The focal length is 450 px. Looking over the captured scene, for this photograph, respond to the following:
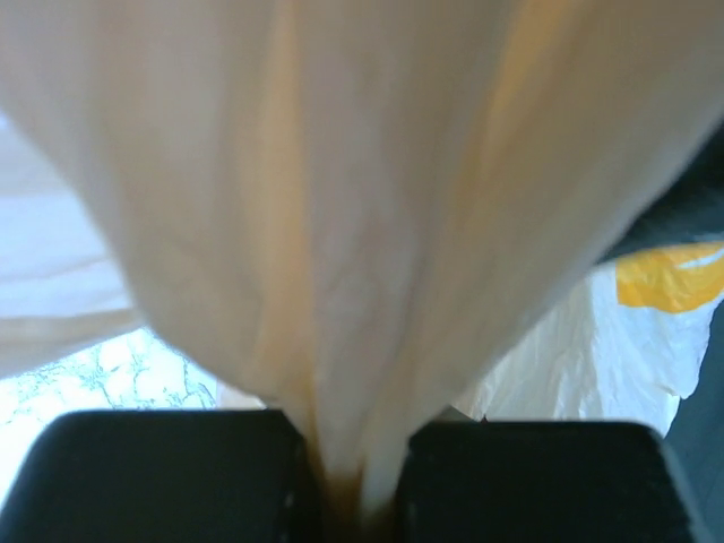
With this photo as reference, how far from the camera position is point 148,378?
0.309 metres

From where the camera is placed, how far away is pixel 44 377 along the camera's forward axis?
31.4 centimetres

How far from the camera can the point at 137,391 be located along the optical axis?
31.0 centimetres

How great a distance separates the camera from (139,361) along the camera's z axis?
12.17 inches

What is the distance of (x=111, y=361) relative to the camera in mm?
311

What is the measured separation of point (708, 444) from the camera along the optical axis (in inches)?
10.75

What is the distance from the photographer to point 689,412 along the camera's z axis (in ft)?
0.896
